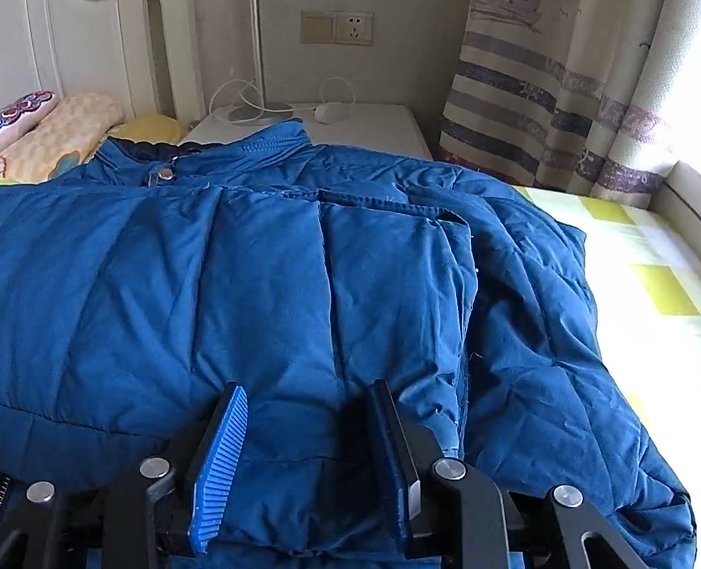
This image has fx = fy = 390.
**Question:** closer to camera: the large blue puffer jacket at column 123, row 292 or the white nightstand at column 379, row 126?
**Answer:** The large blue puffer jacket is nearer.

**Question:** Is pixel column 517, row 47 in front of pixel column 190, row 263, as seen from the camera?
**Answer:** no

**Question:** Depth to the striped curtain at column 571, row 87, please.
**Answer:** That's 413 millimetres.

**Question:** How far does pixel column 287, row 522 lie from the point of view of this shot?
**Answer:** 90 millimetres, roughly.

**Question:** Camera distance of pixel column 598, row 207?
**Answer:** 277 millimetres or so.

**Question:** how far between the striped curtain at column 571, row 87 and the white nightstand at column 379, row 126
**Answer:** Straight line: 434 millimetres.

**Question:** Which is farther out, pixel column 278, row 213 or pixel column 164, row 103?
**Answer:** I think pixel column 164, row 103.

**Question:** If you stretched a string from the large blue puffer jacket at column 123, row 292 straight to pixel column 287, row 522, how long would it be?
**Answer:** 104 millimetres or so.

